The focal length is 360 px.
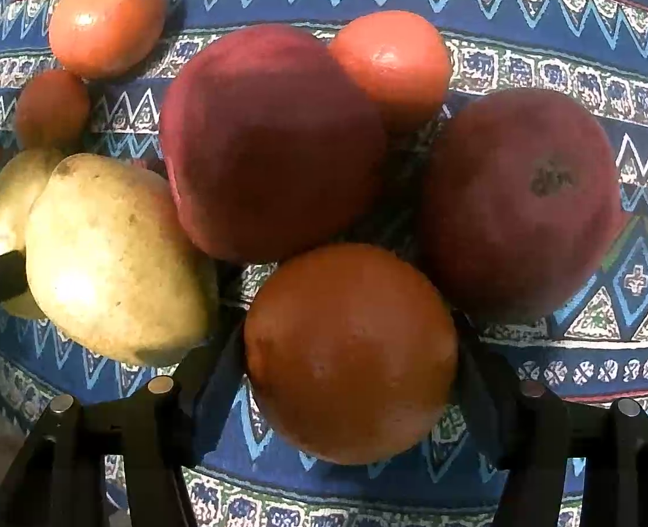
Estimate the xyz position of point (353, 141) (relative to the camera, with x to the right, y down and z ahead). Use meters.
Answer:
(0.007, -0.030, 0.086)

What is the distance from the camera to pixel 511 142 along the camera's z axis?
77mm

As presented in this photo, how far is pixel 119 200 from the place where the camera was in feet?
0.32

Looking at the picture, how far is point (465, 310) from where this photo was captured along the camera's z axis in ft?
0.35

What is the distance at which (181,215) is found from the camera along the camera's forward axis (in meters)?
0.09

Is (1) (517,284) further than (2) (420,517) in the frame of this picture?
No

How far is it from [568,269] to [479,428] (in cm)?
4.6

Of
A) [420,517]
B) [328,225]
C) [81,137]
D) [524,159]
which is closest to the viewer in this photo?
[524,159]

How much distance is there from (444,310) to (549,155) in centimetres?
4.9

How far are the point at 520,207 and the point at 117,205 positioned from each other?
0.366 feet

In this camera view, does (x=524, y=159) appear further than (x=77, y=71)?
No

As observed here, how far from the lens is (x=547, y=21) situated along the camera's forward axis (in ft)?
0.38

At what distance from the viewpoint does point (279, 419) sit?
9.1cm

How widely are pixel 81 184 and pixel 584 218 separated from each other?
0.471ft

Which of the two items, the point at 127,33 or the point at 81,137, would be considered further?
the point at 81,137

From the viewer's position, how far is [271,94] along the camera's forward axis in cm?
7.7

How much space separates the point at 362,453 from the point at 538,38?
0.18 metres

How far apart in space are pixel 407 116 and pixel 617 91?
11.3 cm

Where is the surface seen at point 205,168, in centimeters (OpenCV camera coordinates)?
(-2.9, -2.2, 8.1)

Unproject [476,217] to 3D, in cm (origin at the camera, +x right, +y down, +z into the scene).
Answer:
(3.8, -1.1, 8.3)

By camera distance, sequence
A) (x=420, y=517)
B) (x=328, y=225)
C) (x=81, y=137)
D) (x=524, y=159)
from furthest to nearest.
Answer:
(x=81, y=137) > (x=420, y=517) > (x=328, y=225) > (x=524, y=159)

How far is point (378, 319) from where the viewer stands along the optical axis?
83mm

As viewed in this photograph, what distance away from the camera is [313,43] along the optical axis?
0.08m
